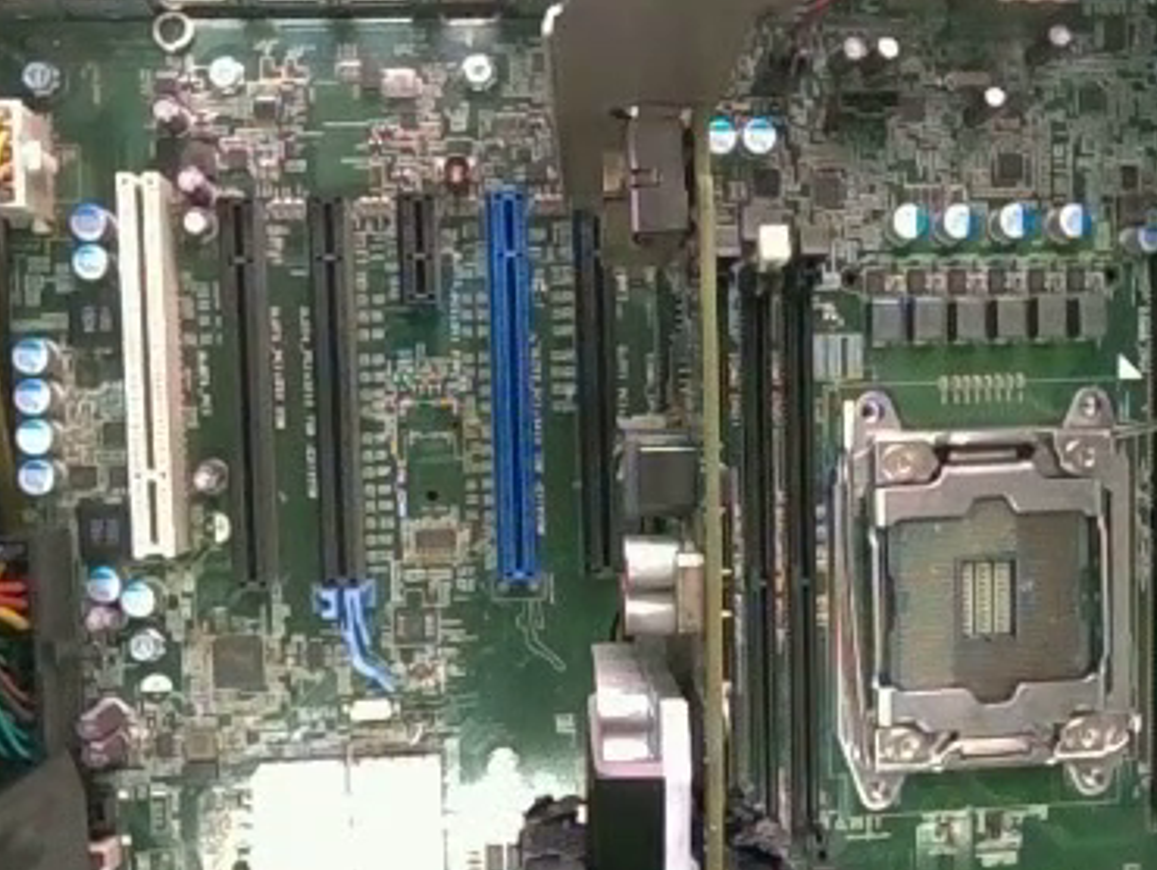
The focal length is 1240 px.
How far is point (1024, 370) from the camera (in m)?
0.30
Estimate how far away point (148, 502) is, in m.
0.28
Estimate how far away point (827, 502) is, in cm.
30.0
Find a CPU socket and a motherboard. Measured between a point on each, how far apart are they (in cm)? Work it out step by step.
CPU socket: at (983, 596), depth ≈ 30.4 cm
Motherboard: at (408, 502), depth ≈ 29.3 cm
Gap across the image ≈ 14.2 cm
Depth gap = 30.4 − 29.3 = 1.1 cm
Distance = √(gap across the image² + depth gap²) = √(14.2² + 1.1²) = 14.2 cm
